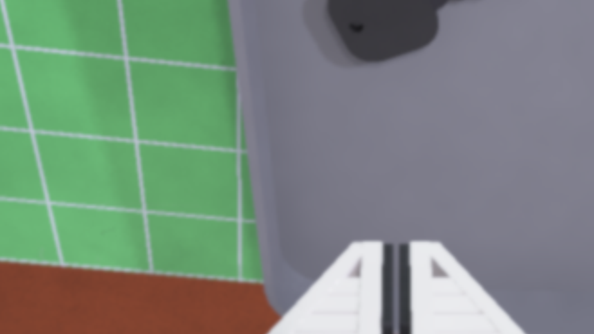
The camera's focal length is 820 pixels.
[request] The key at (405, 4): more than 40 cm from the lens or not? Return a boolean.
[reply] false
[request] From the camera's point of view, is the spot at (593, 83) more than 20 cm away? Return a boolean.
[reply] true
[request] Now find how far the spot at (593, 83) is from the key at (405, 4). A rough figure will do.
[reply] 6 cm
